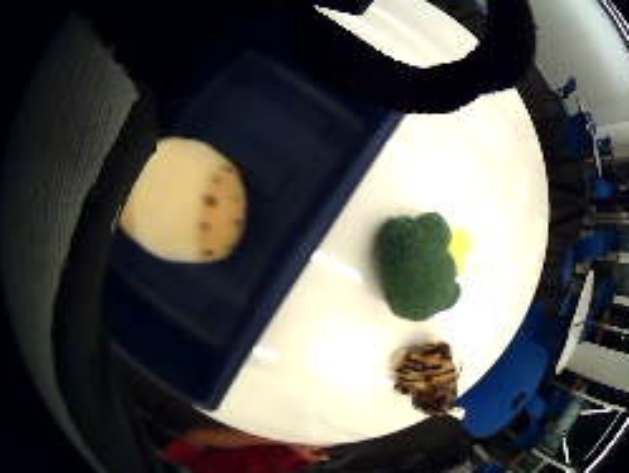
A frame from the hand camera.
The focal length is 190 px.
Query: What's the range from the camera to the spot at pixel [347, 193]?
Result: Around 101 mm
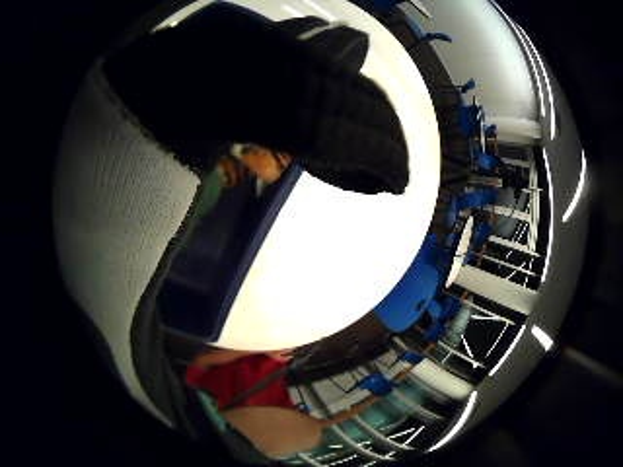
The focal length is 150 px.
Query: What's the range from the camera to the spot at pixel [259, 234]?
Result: Around 115 mm
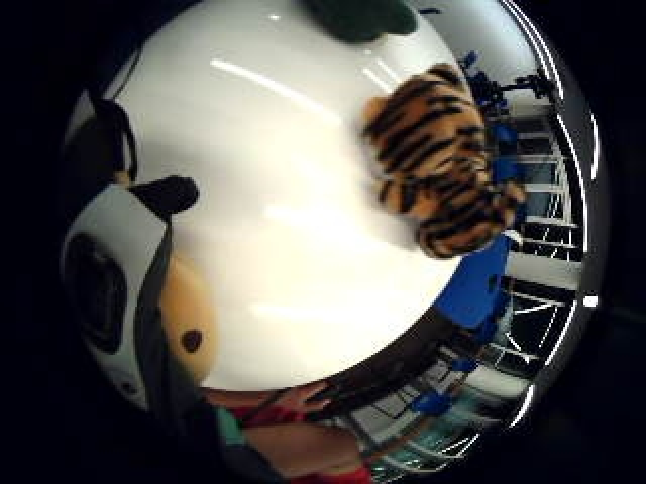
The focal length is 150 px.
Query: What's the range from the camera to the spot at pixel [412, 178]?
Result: Around 94 mm
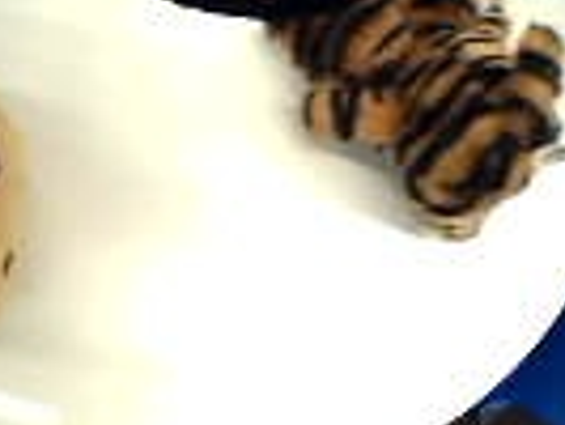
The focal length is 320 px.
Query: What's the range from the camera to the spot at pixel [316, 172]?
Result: Around 164 mm
